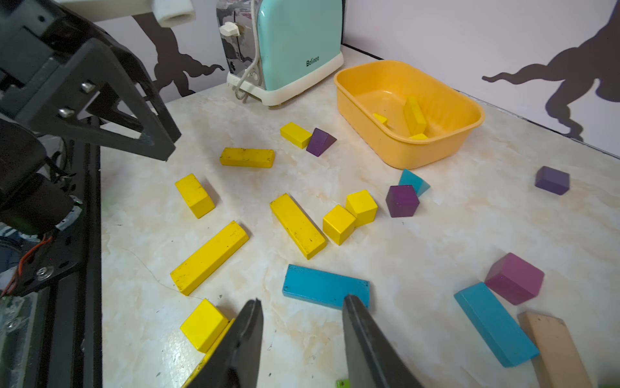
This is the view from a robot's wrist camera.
Distance from the claw tips to the blue bar at (x=325, y=285) is estimated at 5.8 inches.
